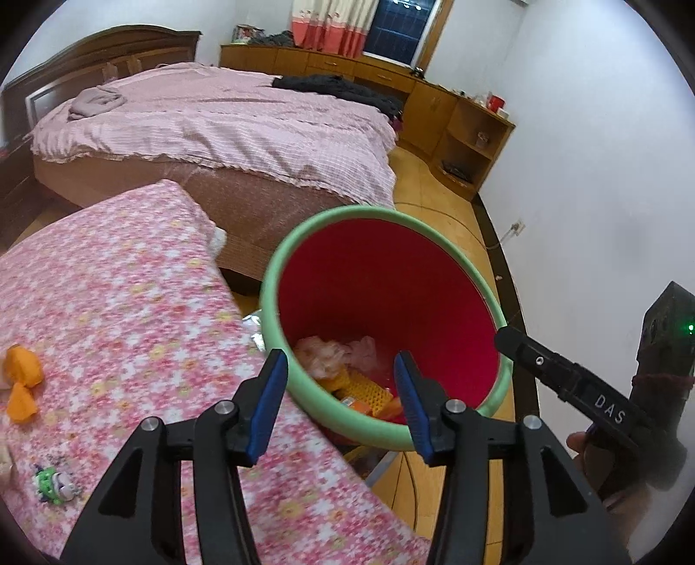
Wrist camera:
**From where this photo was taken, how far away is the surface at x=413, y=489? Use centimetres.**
Around 58.1 centimetres.

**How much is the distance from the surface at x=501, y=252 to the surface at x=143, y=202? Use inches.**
Around 64.7 inches.

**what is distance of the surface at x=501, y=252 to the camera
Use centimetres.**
Around 138.5 centimetres.

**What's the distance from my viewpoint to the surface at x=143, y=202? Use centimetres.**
Around 24.9 centimetres.

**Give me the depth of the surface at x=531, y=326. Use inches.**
Around 38.0 inches.

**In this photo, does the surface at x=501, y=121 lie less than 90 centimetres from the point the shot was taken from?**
No.

